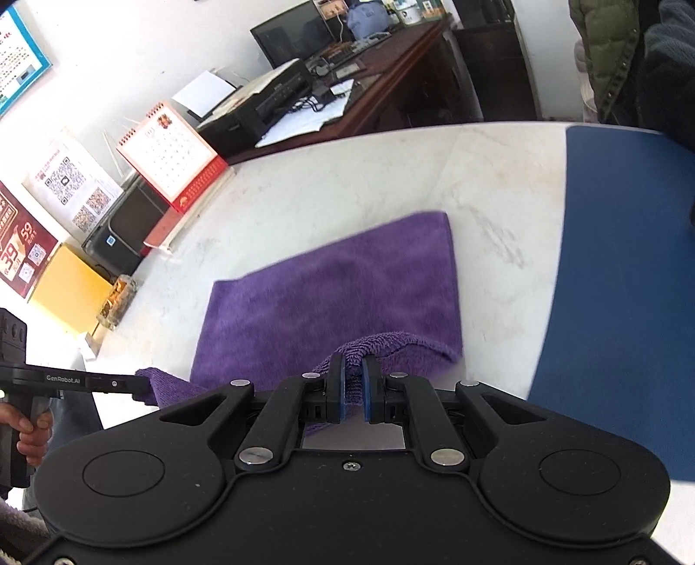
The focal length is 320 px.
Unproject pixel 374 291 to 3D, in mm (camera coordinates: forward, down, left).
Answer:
(307, 5, -22)

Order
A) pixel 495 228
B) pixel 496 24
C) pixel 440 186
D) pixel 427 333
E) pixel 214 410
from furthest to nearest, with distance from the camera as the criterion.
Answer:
pixel 496 24 → pixel 440 186 → pixel 495 228 → pixel 427 333 → pixel 214 410

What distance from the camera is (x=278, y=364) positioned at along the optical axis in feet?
1.040

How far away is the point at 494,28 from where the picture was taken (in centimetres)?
101.0

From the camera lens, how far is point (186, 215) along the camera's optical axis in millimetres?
693

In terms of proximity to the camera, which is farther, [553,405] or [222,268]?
[222,268]

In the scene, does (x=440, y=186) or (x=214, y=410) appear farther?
(x=440, y=186)

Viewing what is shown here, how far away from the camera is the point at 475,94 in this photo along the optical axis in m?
1.484

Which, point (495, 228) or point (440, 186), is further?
point (440, 186)

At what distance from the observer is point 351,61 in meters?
1.089

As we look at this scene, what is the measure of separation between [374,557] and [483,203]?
1.123 feet

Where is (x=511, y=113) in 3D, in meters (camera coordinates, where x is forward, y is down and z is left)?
(1.367, -0.899, -0.835)

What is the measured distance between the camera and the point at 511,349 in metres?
0.222

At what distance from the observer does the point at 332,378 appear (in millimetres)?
102

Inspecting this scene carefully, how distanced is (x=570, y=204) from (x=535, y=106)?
58.82 inches

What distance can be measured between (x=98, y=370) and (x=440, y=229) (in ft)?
2.502

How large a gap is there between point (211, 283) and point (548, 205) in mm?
484

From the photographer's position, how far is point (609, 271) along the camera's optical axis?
0.681ft

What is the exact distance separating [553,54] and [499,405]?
1.866 m

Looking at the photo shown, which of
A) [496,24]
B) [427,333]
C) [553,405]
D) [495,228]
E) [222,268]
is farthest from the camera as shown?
[496,24]

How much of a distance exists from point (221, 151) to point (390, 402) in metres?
1.122

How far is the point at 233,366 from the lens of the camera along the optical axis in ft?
1.146

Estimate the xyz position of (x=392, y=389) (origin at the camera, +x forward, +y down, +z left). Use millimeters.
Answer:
(99, 32, -13)
